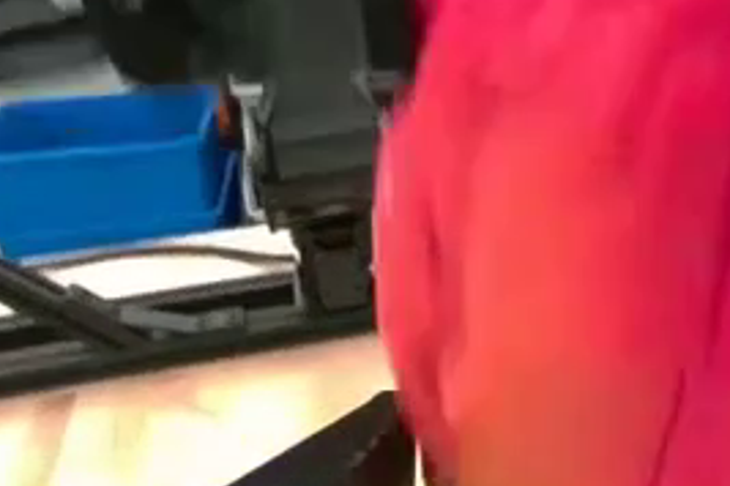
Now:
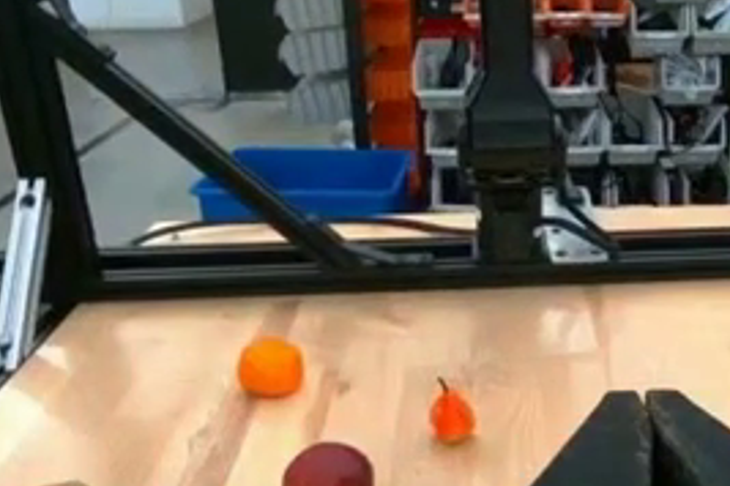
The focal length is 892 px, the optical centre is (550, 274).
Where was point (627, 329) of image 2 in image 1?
hidden
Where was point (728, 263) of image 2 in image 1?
hidden
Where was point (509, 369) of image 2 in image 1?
hidden
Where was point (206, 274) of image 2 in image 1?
out of view
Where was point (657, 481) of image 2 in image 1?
on the gripper
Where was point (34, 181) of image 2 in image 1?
out of view
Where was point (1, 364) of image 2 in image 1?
out of view
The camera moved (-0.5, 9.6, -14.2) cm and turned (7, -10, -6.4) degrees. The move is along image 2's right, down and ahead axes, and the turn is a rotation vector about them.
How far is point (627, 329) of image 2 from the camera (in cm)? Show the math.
In image 1: hidden, so can't triangulate
Depth ≈ 68.5 cm
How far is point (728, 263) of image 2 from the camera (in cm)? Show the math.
In image 1: hidden, so can't triangulate
Depth ≈ 77.1 cm
